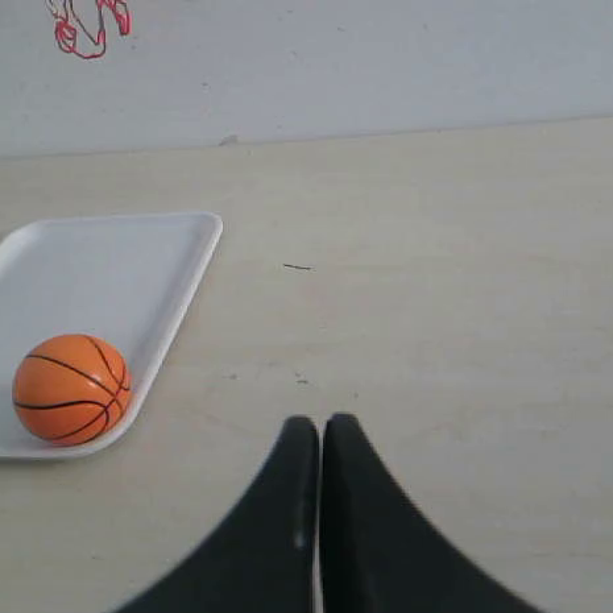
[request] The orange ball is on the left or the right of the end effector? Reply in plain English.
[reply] The orange ball is positioned to the gripper's left.
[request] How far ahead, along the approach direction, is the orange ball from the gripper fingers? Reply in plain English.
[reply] To be level with the orange ball, the gripper must still advance 19.9cm.
